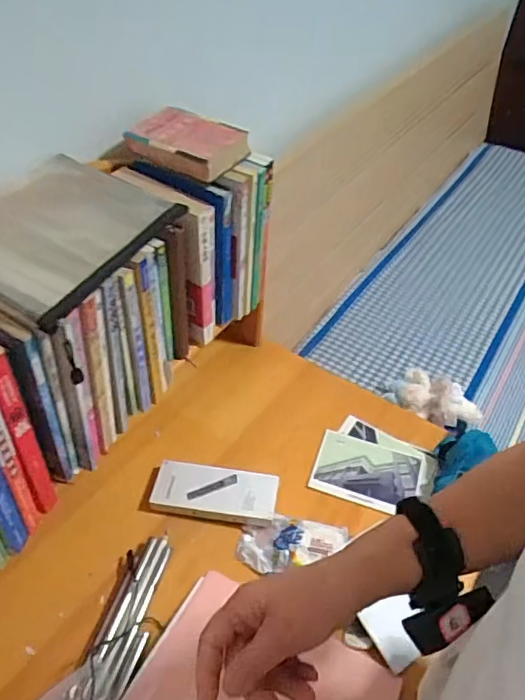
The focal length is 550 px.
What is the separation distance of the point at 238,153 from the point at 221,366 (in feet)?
1.286

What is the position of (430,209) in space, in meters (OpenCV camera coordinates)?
(0.546, -0.460, 1.788)

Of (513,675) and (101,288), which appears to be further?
(101,288)

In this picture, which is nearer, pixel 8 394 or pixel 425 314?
pixel 8 394

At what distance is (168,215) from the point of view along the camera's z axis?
63.0cm

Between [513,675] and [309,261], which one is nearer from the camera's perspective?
[513,675]

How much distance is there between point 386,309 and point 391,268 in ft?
0.524

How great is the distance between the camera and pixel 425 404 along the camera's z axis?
3.827 ft

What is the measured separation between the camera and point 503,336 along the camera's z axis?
1.451 metres

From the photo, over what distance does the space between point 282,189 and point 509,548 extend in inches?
36.86

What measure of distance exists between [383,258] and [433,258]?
0.158m

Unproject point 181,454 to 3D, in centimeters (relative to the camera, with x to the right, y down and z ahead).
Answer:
(-12.3, 16.0, 84.0)

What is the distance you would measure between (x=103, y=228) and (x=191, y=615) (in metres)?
0.464

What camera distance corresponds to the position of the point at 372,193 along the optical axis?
4.850ft

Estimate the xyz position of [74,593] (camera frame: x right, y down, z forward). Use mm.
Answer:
(-241, 312, 703)

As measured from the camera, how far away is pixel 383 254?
1660mm

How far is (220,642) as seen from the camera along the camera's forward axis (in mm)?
406

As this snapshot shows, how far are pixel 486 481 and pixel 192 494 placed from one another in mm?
425

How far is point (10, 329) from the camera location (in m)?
0.506

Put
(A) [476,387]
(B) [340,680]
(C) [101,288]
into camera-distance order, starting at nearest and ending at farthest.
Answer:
(C) [101,288]
(B) [340,680]
(A) [476,387]

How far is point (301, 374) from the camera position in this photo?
96.1 cm

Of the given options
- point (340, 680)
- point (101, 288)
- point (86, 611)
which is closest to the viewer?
point (101, 288)

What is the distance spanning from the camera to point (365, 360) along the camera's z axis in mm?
1340
